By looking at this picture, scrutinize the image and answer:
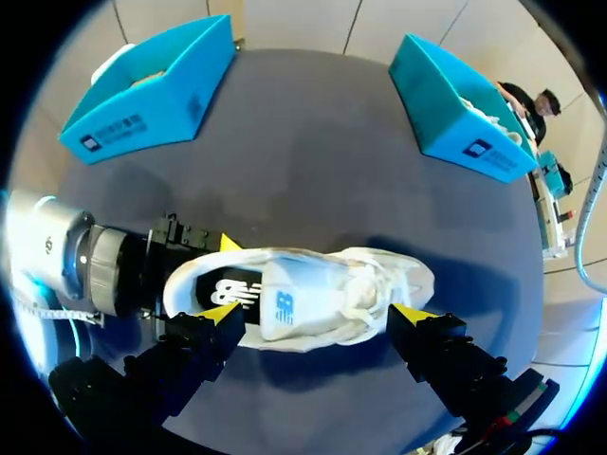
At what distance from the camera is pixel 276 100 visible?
30.0 centimetres

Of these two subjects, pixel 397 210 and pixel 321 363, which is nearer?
pixel 321 363

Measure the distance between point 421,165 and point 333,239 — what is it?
22.2 centimetres

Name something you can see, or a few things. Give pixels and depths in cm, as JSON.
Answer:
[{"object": "insole", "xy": [228, 293], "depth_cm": 18.8}]

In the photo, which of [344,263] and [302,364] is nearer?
[344,263]

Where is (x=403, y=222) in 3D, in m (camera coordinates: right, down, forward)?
(0.132, -0.016, 0.283)

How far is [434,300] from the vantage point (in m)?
0.264

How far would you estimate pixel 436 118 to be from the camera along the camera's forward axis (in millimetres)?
258

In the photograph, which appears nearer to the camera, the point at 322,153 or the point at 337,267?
the point at 337,267

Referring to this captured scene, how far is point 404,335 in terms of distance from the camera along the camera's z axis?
8.5cm

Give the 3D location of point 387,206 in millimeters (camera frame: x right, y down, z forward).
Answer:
(106, -40, 284)

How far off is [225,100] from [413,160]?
36.9 centimetres

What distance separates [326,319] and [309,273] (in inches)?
1.64

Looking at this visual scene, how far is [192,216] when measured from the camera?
238mm

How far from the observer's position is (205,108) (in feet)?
0.879

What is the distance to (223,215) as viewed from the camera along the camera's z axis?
24.5 cm

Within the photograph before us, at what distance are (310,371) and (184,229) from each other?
0.751 ft

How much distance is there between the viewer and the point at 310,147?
287 mm
